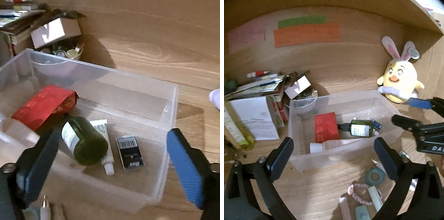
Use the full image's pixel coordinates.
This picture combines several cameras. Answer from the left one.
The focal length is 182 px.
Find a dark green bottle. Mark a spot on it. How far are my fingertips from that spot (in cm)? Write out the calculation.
Where the fingertips would meet: pixel (112, 136), depth ≈ 12.9 cm
Dark green bottle: pixel (85, 140), depth ≈ 18.7 cm
Forward = object depth − fingertip depth = 18.7 − 12.9 = 5.8 cm
Right of the fingertips ≈ -2.9 cm
Down from the fingertips ≈ 2.2 cm
Total distance = √(forward² + right² + down²) = √(5.8² + (-2.9)² + 2.2²) = 6.8 cm
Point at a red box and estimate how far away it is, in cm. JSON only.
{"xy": [45, 106], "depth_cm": 24.9}
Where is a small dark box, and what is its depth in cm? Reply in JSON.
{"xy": [129, 152], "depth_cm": 22.4}
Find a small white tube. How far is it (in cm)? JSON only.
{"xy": [108, 159], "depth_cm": 20.4}
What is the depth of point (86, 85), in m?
0.29
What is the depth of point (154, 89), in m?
0.25
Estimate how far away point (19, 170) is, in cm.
7.0
